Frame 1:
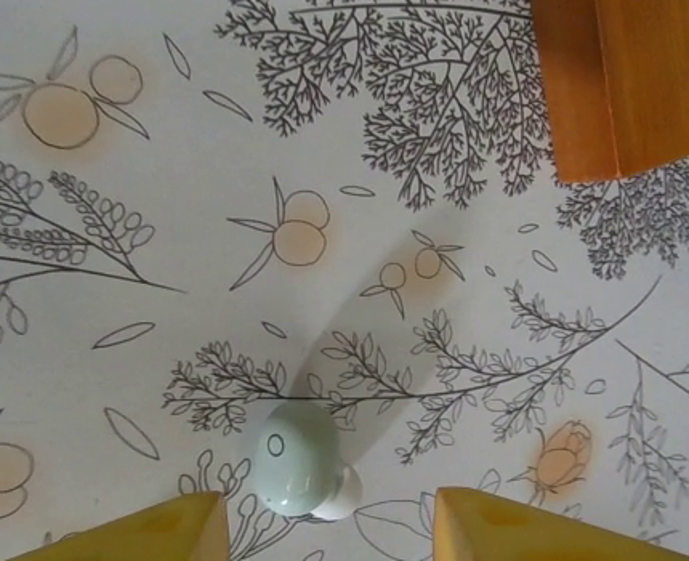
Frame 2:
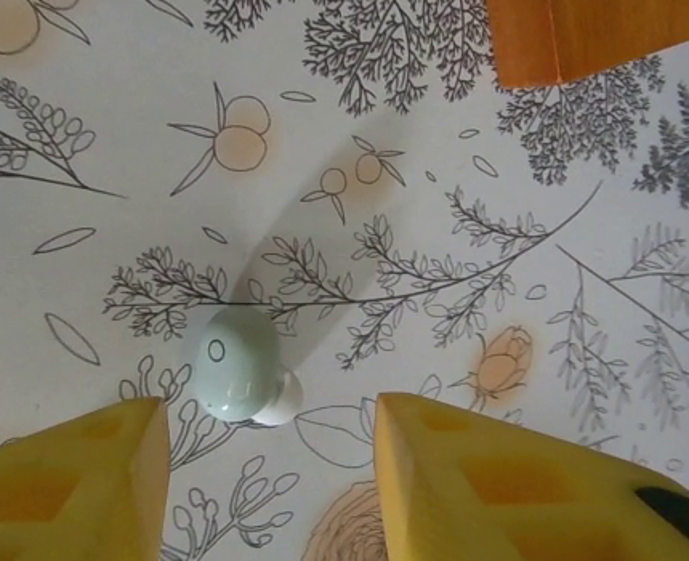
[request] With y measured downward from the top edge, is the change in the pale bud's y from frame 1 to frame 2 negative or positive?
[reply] negative
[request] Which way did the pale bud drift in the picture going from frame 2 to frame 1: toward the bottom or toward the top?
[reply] toward the bottom
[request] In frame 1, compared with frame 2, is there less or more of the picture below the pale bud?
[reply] less
